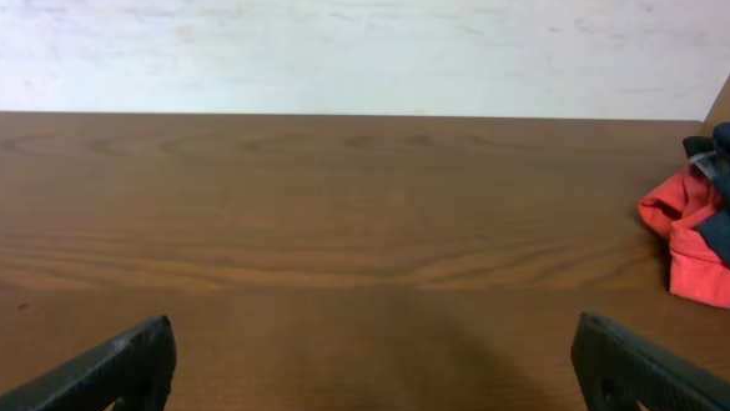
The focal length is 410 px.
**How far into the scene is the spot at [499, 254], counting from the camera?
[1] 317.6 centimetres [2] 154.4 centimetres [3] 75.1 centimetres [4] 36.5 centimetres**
[4]

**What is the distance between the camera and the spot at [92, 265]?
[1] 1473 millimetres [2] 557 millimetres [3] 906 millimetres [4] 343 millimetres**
[4]

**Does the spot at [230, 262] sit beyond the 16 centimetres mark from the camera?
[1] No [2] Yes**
[2]

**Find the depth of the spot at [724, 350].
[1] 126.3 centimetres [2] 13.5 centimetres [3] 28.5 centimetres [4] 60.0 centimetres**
[3]

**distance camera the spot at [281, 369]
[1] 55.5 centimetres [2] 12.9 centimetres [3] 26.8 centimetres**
[3]

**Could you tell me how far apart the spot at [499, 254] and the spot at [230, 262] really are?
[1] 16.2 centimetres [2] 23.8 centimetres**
[2]

